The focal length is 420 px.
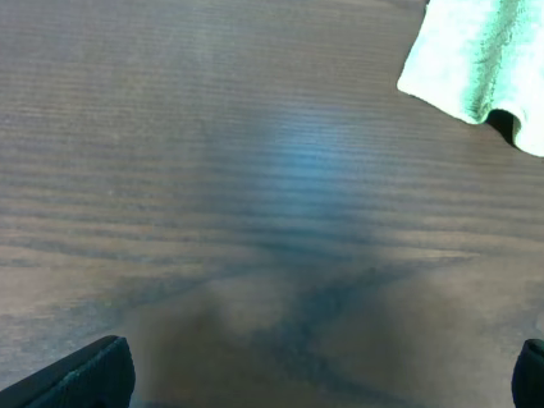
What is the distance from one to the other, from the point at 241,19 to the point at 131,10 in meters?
0.06

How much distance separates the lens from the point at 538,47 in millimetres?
240

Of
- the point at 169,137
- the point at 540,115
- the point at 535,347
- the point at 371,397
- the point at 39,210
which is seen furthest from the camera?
the point at 540,115

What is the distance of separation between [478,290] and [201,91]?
0.564ft

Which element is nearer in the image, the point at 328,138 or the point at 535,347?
the point at 535,347

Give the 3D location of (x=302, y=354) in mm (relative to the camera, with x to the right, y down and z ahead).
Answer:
(13, 62, 168)

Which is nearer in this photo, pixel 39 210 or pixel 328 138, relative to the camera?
pixel 39 210

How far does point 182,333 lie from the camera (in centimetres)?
16.9

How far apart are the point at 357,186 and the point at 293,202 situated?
0.113 ft

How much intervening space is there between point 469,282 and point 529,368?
0.369 ft

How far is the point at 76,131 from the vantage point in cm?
20.8

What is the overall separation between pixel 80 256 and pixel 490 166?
209 millimetres

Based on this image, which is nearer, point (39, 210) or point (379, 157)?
point (39, 210)

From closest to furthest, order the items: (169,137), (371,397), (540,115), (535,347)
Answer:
(535,347) → (371,397) → (169,137) → (540,115)

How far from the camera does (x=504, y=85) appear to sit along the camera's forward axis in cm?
23.0

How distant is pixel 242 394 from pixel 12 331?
3.52 inches

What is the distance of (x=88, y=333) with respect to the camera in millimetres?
167

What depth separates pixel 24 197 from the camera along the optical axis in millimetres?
190

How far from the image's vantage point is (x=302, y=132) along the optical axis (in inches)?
8.62

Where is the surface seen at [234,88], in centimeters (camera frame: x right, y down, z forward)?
(-1.9, -6.2, 22.9)

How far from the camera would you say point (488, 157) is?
22.3cm

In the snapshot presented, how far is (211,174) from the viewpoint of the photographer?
203 millimetres

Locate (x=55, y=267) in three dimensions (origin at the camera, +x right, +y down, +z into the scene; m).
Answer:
(-0.087, 0.026, 0.177)
